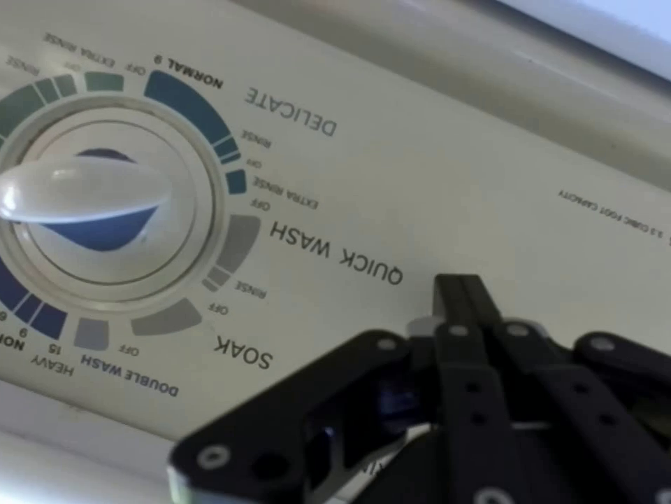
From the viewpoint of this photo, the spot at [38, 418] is sixteen centimetres away.
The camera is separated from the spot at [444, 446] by eight centimetres.
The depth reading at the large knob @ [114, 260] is seventeen centimetres.
